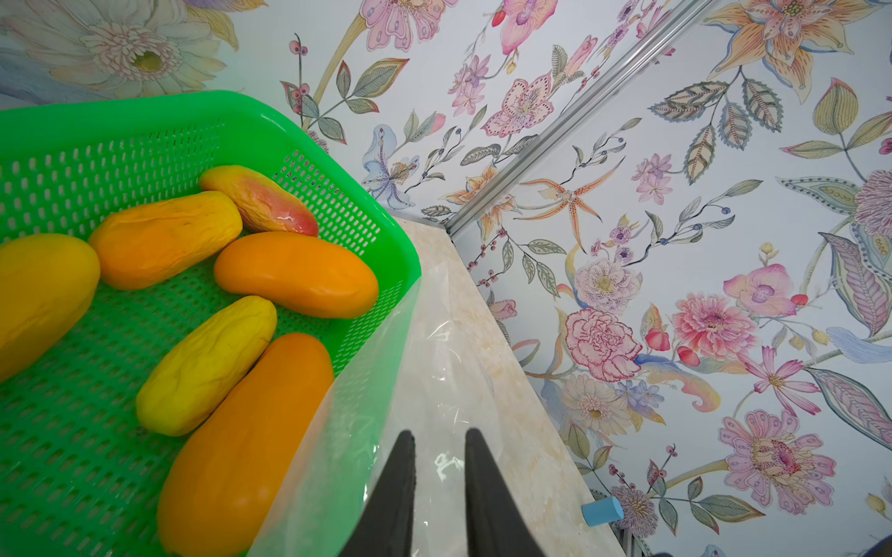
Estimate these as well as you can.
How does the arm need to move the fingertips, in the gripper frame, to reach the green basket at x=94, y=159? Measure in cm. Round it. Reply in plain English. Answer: Approximately 22cm left, 6cm up and 15cm forward.
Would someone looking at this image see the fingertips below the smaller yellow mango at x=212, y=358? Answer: Yes.
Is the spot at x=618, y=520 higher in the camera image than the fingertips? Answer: No.
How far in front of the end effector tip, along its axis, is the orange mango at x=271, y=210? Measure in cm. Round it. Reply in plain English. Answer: Something like 25cm.
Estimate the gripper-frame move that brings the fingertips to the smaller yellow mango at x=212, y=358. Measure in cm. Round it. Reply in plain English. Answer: Move the gripper 15cm left, 5cm down and 10cm forward.
